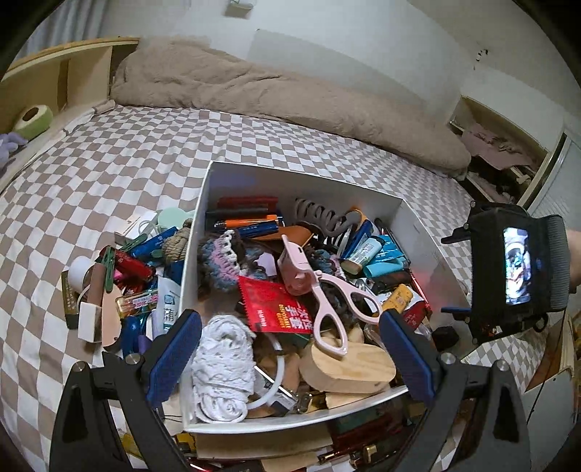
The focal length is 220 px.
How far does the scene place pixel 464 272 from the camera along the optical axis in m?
0.455

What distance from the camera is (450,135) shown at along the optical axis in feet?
3.198

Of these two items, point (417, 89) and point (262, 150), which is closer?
point (262, 150)

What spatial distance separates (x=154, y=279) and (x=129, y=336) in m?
0.080

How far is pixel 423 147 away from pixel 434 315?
1.008m

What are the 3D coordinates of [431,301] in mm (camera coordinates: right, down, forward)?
(204, 75, 263)

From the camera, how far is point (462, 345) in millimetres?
199

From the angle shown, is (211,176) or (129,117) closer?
(211,176)

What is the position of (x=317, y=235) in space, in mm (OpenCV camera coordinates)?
(34, -16, 261)

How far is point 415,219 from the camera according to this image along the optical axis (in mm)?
306

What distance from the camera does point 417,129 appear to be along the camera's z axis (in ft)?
2.915

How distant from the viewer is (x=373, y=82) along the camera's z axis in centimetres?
93.7

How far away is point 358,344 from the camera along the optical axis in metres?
0.182

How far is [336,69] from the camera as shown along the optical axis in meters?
0.877

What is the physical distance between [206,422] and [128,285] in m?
0.185

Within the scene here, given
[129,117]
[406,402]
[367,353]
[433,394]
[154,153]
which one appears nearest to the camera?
[433,394]

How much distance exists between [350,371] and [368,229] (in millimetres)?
199
